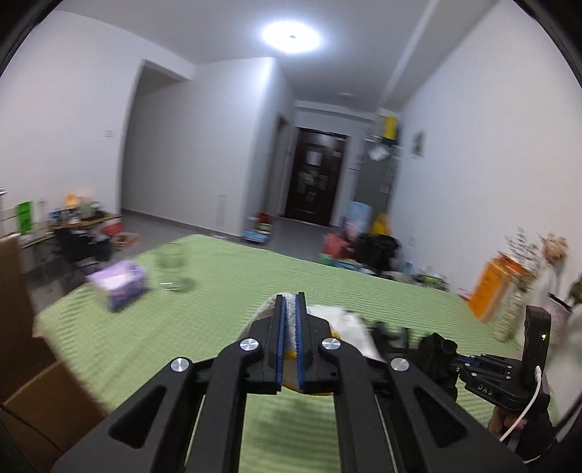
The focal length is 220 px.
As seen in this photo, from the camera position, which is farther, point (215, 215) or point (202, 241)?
point (215, 215)

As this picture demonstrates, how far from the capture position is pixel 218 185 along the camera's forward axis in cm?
298.8

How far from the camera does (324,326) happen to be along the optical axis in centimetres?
9.2

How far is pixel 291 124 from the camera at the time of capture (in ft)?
14.506

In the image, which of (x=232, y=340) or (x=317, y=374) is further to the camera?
(x=232, y=340)

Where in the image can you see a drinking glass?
[171, 267]

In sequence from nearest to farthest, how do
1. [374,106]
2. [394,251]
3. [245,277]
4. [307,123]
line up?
[245,277] < [394,251] < [374,106] < [307,123]

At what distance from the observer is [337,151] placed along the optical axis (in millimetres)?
4649

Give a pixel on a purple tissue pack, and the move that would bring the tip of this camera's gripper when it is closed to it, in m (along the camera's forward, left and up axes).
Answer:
(118, 283), offset (0.270, 0.393, -0.054)

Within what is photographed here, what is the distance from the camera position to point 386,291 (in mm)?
740

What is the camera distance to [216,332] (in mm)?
425

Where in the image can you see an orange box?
(489, 291)

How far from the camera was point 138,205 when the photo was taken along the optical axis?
335.1cm

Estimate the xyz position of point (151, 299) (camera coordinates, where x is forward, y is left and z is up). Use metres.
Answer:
(0.466, 0.340, -0.133)

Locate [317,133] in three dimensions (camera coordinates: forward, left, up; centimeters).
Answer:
(462.2, -63.5, 253.8)

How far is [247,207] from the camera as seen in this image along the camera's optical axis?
3189 mm

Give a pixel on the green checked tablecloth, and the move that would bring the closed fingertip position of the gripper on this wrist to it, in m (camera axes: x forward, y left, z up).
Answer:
[225, 313], offset (0.362, 0.148, -0.123)

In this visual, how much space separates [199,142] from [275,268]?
2921 mm

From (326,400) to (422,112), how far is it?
9.336ft

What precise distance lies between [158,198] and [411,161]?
12.424 ft

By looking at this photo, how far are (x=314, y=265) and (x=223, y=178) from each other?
253.6 cm
